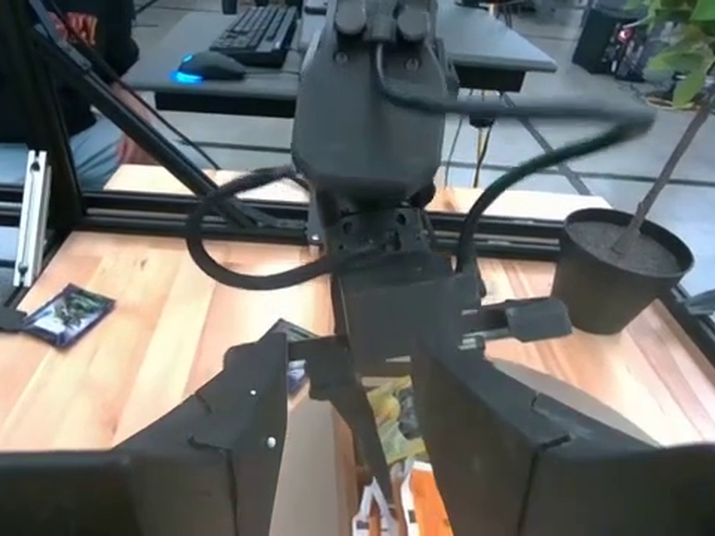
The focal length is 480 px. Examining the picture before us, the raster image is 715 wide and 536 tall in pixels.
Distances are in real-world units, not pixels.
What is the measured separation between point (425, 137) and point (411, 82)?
24mm

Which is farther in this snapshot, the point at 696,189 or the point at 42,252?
the point at 696,189

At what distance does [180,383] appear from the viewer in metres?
0.42

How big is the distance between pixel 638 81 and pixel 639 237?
15.628 feet

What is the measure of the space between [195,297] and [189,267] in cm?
5.3

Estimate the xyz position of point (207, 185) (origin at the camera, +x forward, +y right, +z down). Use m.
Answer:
(0.562, -0.179, -0.099)

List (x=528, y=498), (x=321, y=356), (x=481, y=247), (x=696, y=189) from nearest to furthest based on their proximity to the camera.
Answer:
(x=528, y=498)
(x=321, y=356)
(x=481, y=247)
(x=696, y=189)

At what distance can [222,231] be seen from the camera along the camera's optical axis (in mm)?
595

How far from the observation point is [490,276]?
0.61 metres

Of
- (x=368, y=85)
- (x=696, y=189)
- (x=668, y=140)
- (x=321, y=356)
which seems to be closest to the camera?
(x=368, y=85)

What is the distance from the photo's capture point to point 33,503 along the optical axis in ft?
0.11

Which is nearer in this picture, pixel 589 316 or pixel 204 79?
pixel 589 316

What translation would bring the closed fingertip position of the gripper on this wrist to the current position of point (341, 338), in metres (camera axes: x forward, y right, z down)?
(0.142, -0.008, 0.018)

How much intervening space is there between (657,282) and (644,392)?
107mm

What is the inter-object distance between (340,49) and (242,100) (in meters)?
0.75

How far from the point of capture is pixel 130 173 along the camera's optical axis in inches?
27.42

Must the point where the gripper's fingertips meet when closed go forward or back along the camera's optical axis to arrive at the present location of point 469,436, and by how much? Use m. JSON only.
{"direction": "back", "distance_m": 0.030}

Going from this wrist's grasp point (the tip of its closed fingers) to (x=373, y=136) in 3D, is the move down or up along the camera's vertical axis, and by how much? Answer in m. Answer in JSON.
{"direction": "up", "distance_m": 0.071}

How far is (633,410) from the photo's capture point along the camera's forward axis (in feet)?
1.54

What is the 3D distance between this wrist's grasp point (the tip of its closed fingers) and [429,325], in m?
0.10

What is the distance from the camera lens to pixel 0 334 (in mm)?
437

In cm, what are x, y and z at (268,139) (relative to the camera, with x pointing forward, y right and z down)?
(268.6, -50.2, -72.5)

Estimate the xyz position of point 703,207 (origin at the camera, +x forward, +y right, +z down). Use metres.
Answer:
(2.748, 1.837, -0.322)

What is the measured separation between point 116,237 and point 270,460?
0.58 m

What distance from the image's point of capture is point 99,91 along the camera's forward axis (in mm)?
478

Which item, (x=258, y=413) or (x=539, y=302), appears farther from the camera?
(x=539, y=302)

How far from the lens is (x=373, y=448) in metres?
0.26
